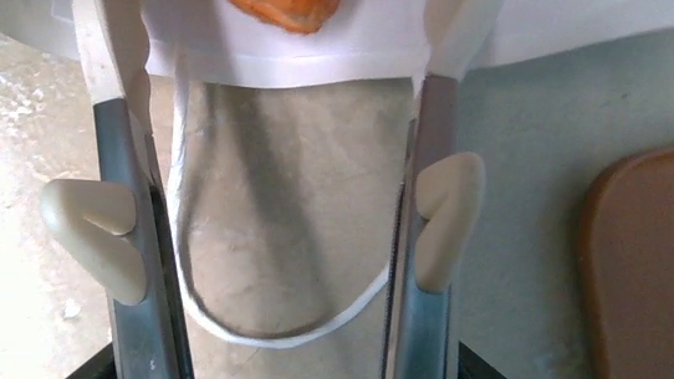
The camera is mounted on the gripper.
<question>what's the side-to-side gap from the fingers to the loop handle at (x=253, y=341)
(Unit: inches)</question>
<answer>0.4 left</answer>
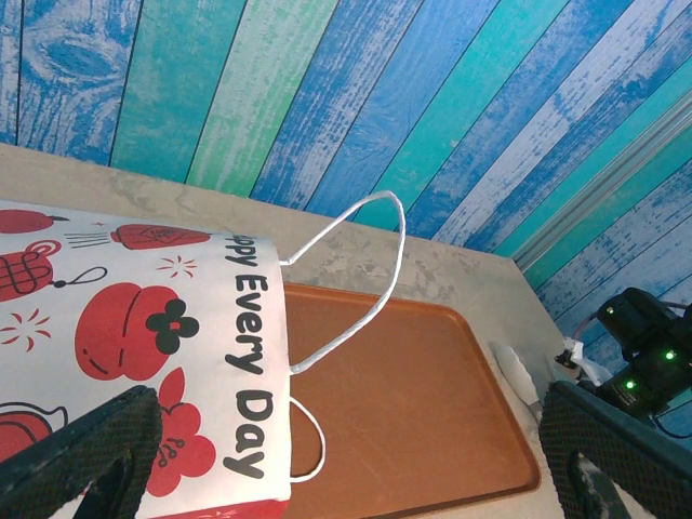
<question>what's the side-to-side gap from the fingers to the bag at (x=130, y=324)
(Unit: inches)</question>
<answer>4.5 left</answer>
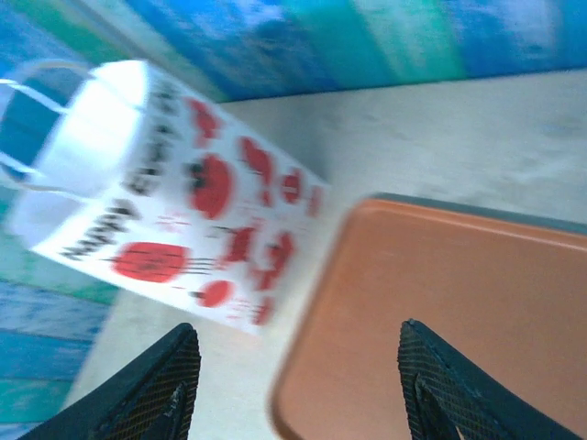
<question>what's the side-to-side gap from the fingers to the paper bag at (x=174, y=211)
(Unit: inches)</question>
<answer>3.8 left</answer>
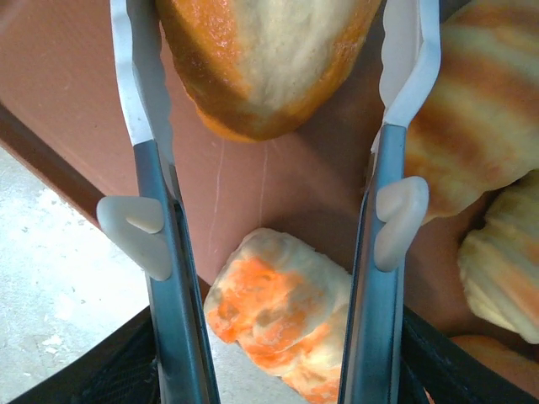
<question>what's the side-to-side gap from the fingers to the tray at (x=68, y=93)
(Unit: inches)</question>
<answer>4.0 left</answer>
